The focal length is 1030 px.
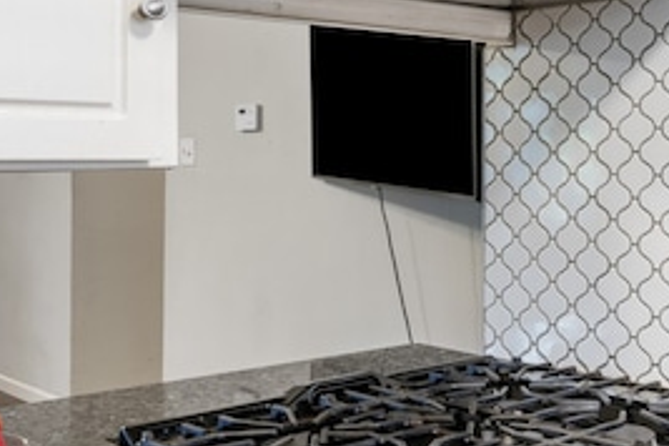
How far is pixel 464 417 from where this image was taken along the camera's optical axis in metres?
1.53

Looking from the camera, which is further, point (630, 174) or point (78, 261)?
point (78, 261)

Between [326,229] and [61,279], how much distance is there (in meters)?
2.13

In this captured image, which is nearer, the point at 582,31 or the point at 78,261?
the point at 582,31

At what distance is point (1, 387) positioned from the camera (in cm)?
501

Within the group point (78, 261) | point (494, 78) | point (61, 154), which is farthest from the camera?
point (78, 261)

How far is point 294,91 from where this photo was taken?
260 cm

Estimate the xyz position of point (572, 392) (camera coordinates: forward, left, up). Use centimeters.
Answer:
(169, -39, -28)

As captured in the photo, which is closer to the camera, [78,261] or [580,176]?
[580,176]

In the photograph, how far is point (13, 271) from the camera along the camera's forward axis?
195 inches

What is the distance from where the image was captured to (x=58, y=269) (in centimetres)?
455

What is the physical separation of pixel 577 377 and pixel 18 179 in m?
3.73

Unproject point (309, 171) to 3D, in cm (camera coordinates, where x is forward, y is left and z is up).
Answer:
(273, 6, 14)

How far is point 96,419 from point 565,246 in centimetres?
92

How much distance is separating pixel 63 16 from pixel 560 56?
43.3 inches

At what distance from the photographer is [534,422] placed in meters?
1.49

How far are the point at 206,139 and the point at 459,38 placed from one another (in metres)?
0.97

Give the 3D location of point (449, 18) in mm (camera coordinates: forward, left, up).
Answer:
(1977, -226, 400)

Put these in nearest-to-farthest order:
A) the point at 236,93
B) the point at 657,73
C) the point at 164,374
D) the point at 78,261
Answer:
1. the point at 657,73
2. the point at 236,93
3. the point at 164,374
4. the point at 78,261

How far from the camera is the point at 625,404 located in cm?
161

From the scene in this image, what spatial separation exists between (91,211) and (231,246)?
5.13ft

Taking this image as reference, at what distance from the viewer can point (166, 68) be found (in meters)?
1.29

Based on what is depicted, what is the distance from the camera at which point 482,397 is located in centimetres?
168
